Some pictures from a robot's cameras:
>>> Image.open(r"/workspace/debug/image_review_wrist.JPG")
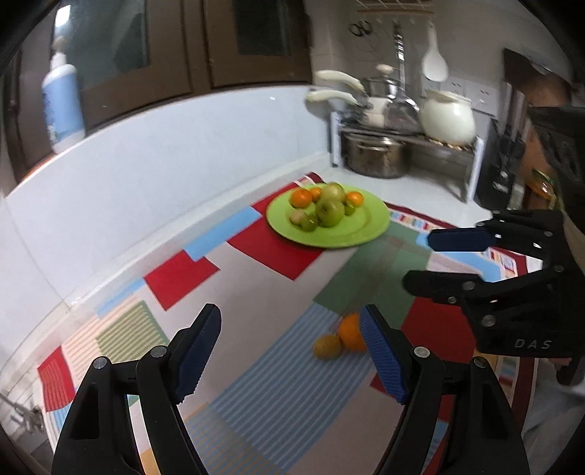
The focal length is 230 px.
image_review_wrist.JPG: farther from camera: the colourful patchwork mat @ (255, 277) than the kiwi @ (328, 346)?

yes

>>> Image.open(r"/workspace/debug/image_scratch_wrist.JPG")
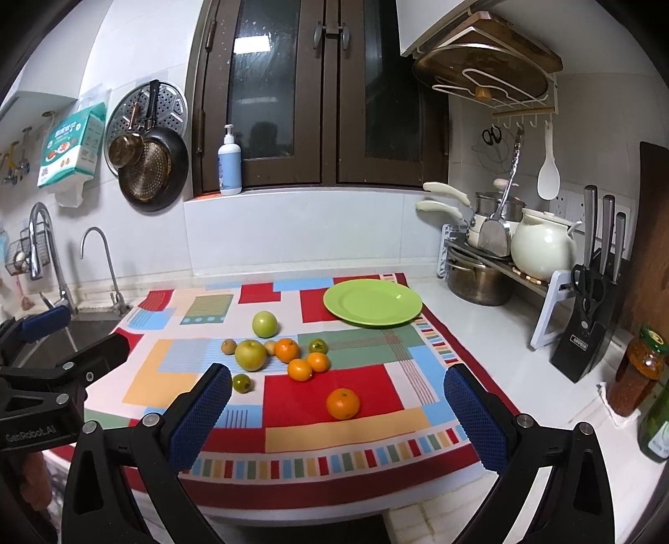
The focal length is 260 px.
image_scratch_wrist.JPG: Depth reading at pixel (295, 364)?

14.0 inches

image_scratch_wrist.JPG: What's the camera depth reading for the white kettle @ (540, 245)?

14.5 inches

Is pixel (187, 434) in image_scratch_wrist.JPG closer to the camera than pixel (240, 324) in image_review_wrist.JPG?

yes

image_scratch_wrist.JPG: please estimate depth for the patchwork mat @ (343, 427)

11.2 inches

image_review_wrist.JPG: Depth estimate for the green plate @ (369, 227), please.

13.9 inches

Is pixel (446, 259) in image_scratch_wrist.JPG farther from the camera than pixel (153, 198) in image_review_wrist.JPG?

yes

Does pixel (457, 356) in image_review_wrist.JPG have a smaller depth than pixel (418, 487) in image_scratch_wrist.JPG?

yes

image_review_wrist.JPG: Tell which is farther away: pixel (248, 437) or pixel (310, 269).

pixel (310, 269)

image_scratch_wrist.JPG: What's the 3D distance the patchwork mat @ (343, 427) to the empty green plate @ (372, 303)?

13.3 inches

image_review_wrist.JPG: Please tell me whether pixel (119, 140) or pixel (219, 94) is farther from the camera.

pixel (219, 94)

